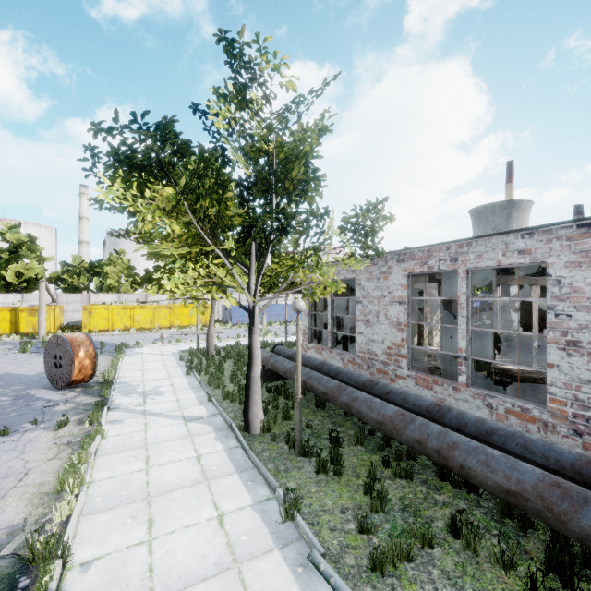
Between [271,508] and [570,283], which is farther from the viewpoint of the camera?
[570,283]

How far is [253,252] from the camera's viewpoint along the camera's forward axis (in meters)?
7.59

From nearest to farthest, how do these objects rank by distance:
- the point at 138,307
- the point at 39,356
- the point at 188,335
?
the point at 39,356 → the point at 188,335 → the point at 138,307

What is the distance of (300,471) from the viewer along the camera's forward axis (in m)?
5.99

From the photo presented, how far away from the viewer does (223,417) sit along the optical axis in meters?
8.49

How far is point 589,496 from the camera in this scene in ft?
11.0

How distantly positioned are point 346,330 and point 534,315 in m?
9.01

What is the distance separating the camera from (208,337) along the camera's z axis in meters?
16.5

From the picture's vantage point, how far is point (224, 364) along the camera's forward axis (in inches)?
602

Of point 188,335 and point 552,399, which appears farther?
point 188,335

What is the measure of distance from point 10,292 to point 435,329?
43.5 meters

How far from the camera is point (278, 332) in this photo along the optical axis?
2802cm

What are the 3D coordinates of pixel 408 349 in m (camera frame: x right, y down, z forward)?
(3.67, 1.75, 9.58)

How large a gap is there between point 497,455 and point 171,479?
5.64 metres

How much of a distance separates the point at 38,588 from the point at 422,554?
4.81 meters

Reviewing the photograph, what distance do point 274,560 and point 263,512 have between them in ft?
2.98

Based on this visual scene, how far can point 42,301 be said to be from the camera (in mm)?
23844

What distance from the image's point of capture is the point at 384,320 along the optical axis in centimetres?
1041

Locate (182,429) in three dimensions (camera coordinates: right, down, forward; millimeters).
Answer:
(-3004, 3568, 7848)

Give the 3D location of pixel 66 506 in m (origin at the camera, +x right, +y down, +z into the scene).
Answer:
(-3.68, 3.40, 4.76)

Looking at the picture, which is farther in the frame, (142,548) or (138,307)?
(138,307)

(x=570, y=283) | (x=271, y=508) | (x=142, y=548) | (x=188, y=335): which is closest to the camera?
(x=142, y=548)

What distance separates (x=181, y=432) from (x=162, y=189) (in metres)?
5.96
